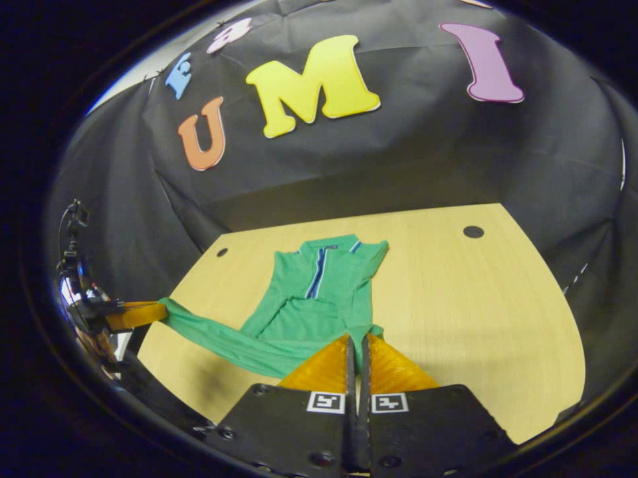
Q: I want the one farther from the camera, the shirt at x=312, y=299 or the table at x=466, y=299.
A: shirt
